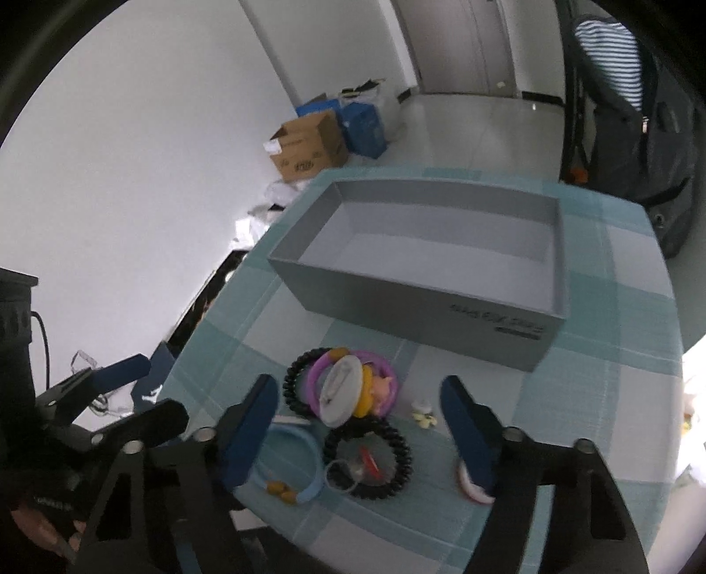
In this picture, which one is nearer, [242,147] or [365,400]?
[365,400]

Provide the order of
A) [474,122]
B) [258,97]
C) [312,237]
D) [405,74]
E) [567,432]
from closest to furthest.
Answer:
[567,432] < [312,237] < [258,97] < [474,122] < [405,74]

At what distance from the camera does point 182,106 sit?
1.962ft

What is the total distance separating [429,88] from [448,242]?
2.385 metres

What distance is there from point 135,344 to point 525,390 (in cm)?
109.3

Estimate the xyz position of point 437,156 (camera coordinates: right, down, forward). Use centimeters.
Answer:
(35.6, -68.5, 107.8)

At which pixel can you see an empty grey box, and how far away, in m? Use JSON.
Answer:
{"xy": [424, 274], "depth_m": 0.204}

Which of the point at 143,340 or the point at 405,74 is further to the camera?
the point at 405,74

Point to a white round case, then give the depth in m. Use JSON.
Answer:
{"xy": [340, 391], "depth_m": 0.143}

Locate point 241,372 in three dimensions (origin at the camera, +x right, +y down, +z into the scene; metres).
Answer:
(-0.098, 0.054, 0.205)

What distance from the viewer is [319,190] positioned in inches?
13.15

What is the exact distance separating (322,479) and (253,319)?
153 millimetres

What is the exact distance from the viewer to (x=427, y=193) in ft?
0.611

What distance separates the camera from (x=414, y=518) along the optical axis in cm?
11.3

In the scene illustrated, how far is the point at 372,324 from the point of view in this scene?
0.186m

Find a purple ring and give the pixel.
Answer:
[316, 373]

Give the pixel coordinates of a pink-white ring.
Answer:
[472,488]

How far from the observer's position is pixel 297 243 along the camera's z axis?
0.199 metres

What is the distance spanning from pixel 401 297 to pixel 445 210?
9.5 cm

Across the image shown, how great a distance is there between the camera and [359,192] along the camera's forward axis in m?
0.215

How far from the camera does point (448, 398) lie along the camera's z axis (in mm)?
100
